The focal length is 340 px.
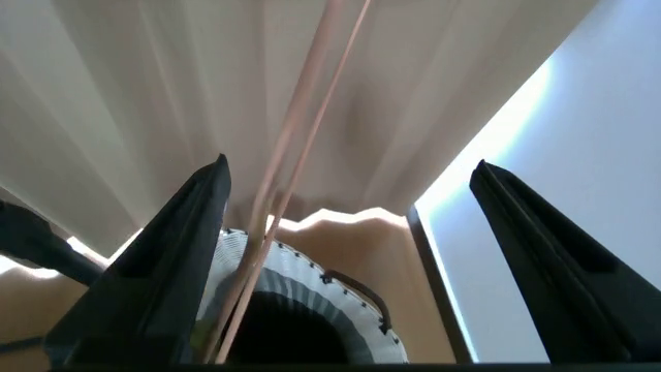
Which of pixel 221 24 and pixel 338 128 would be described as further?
pixel 338 128

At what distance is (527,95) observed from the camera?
26.00 inches

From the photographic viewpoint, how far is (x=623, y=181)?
539mm

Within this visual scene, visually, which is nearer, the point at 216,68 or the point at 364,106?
the point at 216,68

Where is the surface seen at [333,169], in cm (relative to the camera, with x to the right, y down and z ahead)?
(1.8, -5.3, 97.0)

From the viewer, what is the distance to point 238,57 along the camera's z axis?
0.553 m

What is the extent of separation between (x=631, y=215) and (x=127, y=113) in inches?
34.06

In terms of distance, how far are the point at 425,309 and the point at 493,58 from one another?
752mm

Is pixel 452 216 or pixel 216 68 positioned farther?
pixel 452 216

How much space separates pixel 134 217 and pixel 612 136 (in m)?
1.075

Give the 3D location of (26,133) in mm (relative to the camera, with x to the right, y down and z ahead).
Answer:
(-493, -90, 542)

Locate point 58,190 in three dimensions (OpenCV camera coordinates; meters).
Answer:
(-0.576, 0.005, 0.710)

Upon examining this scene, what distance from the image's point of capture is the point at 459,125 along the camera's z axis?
80.0 cm

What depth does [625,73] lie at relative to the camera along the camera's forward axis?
1.674ft

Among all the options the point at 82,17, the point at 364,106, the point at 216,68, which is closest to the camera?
the point at 82,17

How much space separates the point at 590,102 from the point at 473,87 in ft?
0.692

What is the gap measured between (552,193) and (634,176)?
0.142 metres

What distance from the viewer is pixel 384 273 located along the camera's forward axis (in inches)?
42.42

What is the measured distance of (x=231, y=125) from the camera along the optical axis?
2.326ft

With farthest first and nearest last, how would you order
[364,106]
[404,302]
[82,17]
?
[404,302]
[364,106]
[82,17]

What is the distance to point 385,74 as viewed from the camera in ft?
2.282

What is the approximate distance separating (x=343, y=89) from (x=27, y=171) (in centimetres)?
63.8

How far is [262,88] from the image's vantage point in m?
0.640
